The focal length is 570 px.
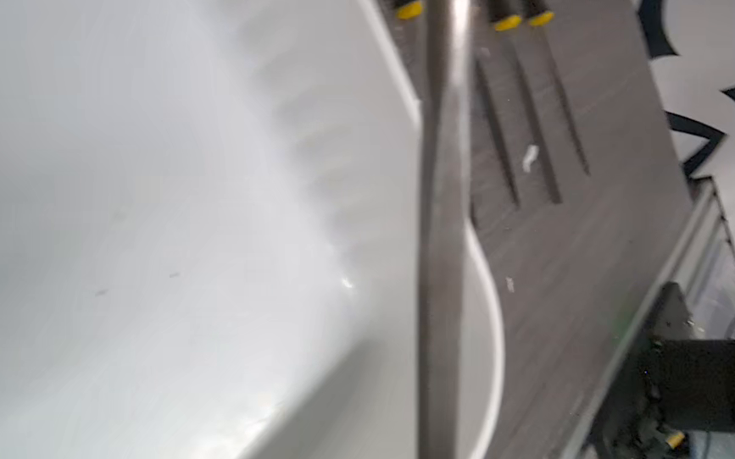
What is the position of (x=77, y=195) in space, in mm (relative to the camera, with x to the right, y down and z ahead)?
(-86, -10, 180)

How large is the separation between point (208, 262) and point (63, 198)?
49 millimetres

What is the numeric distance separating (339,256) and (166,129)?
83 millimetres

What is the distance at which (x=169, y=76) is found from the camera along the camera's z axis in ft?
0.67

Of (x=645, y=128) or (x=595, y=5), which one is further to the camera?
(x=645, y=128)

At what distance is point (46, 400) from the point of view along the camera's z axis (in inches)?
6.63

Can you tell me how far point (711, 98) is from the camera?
61.6 centimetres

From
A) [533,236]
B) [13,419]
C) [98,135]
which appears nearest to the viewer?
[13,419]

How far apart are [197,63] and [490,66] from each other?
21.1 centimetres

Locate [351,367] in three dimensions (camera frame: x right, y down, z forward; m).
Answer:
(-0.005, 0.053, 0.241)

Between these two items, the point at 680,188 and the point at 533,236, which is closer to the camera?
the point at 533,236

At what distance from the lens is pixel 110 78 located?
19.1 centimetres

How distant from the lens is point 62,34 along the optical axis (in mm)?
182

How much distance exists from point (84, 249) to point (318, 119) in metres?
0.09

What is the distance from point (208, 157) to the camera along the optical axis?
0.690 ft

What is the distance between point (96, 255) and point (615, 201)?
16.29 inches

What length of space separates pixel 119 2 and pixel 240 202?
0.07 m

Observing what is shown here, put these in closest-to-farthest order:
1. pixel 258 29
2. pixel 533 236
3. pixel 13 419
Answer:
pixel 13 419 < pixel 258 29 < pixel 533 236

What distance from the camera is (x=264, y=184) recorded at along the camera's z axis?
0.23 meters

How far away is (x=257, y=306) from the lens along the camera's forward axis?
0.22 meters

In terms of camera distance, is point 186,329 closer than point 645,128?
Yes

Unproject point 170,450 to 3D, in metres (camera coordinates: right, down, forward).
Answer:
(-0.061, 0.065, 0.190)

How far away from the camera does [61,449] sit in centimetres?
16.9
